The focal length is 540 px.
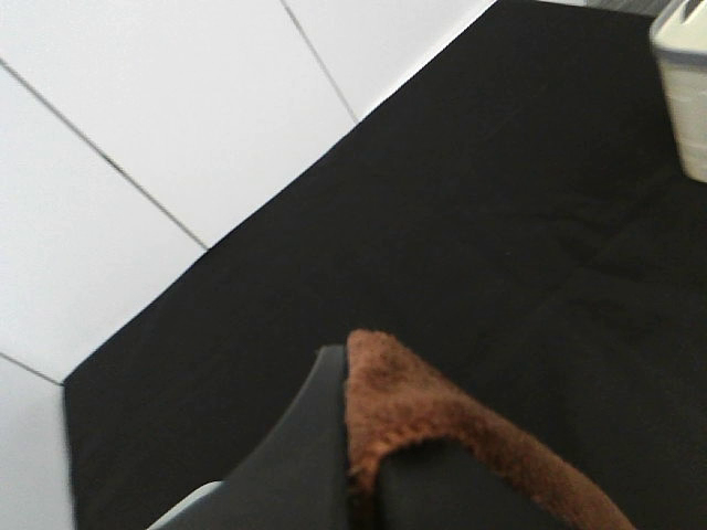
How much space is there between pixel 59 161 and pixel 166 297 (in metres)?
0.27

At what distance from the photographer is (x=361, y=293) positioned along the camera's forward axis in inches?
26.67

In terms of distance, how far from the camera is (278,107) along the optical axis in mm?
820

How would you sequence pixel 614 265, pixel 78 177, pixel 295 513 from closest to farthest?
pixel 295 513, pixel 614 265, pixel 78 177

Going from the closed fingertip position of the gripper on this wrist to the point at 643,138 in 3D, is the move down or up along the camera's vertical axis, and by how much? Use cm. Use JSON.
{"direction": "up", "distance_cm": 14.6}

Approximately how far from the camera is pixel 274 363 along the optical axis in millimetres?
679

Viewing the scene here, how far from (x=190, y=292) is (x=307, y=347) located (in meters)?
0.28

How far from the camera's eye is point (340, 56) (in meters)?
0.82

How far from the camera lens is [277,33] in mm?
764

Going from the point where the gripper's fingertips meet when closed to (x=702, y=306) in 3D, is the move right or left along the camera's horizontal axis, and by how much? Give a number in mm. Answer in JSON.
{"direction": "right", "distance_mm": 305}

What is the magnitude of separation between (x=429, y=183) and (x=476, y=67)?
0.767ft

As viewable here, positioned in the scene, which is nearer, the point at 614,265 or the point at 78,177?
the point at 614,265

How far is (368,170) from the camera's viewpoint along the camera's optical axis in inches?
32.41

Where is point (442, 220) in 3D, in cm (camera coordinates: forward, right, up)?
(68.6, 11.4, 2.6)

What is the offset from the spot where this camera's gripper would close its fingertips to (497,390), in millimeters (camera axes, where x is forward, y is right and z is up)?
(398, 138, -110)

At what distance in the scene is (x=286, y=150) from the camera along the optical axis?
0.86 m

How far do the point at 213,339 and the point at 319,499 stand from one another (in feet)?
2.39

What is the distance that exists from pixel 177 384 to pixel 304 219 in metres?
0.29

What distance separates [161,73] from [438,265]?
436 millimetres

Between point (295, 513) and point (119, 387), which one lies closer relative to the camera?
point (295, 513)

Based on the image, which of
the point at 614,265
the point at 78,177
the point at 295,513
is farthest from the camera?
the point at 78,177

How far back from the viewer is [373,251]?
712mm

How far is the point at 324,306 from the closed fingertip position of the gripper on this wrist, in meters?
0.58

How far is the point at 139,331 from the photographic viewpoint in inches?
33.76

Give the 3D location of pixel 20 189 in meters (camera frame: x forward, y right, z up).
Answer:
(0.713, -0.429, 0.067)

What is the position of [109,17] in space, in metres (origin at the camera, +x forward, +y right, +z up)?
(0.658, -0.289, 0.268)
